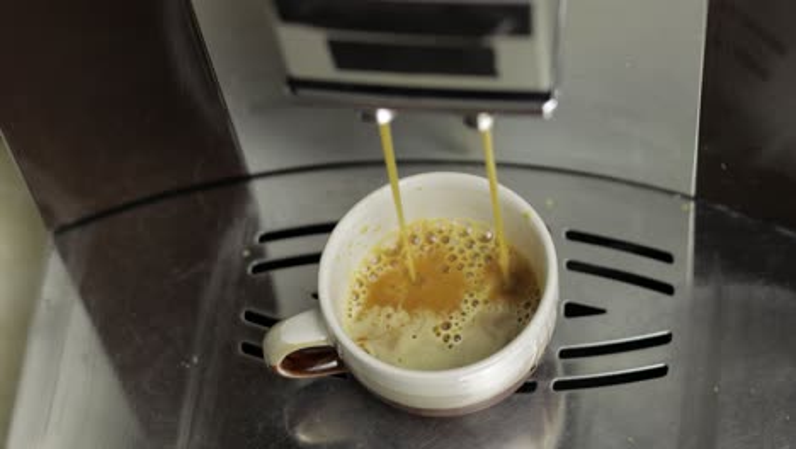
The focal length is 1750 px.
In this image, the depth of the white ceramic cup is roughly 57.2 cm.
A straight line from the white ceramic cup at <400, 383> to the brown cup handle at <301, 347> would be 4.2 cm long.
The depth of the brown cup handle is 59.4 cm.
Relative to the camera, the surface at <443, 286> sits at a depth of 61.1 cm.
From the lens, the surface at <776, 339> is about 60.3 cm away.
